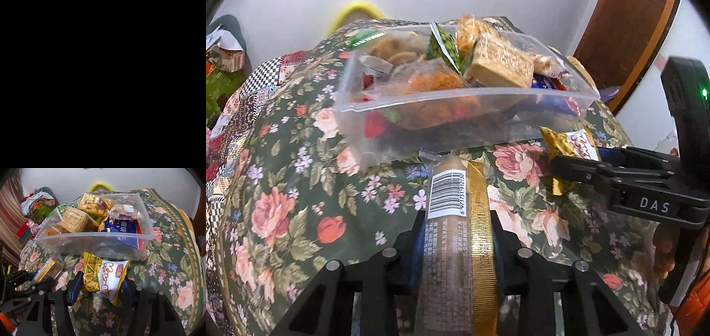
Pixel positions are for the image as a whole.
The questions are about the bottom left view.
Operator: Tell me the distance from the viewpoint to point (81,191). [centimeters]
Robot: 101.9 centimeters
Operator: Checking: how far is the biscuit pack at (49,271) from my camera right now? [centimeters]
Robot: 12.7 centimeters
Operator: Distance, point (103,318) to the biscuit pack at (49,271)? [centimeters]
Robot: 12.7 centimeters
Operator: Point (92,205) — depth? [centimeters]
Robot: 14.8 centimeters
